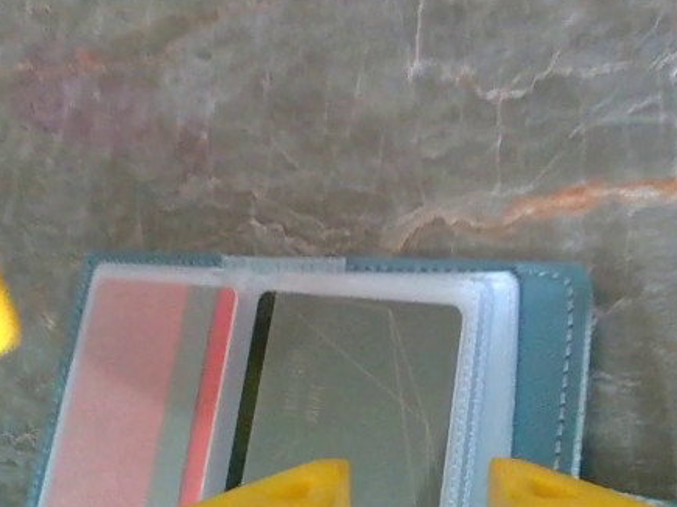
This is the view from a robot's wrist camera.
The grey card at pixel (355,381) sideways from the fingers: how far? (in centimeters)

left by 1.4 centimeters

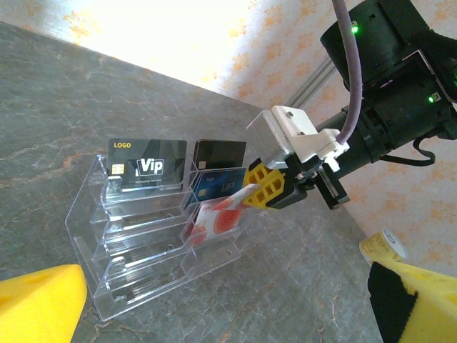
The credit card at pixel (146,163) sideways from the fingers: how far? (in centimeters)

left by 7.5 centimeters

